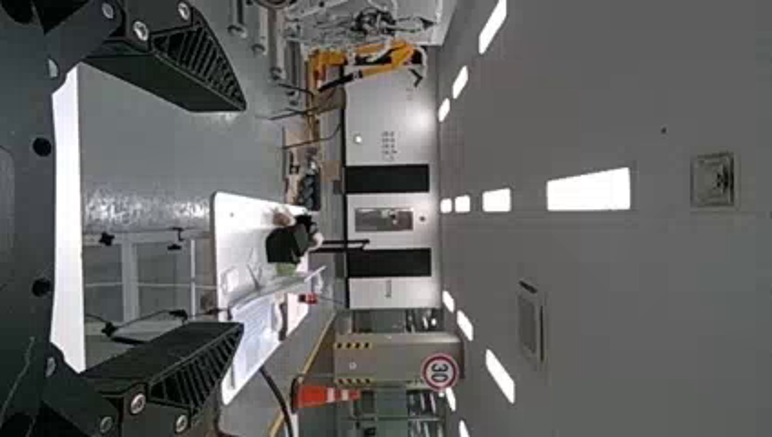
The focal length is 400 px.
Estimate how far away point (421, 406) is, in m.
10.168
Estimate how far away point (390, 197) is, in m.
8.159
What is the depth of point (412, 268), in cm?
830.0
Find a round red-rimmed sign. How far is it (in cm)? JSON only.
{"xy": [441, 366], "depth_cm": 507.2}
